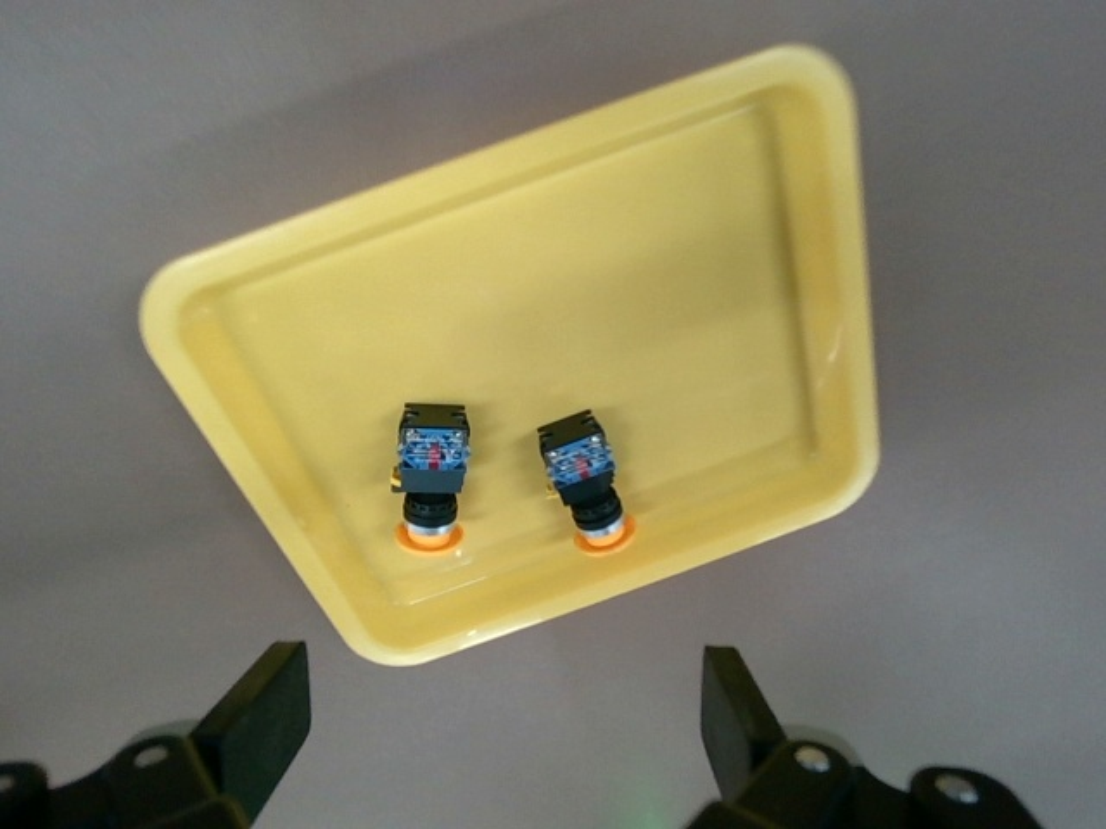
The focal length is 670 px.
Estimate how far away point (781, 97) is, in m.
0.30
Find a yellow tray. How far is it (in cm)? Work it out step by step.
Position in the image: (571, 292)
Edges: (237, 484), (865, 259)
Apparent size = √((865 - 237)² + (484 - 259)²) = 667 px
Real size ≈ 33.5 cm
Distance = focal length × real size / apparent size = 670 × 33.5 / 667 = 33.7 cm
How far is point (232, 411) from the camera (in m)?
0.32
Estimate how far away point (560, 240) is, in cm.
33.1
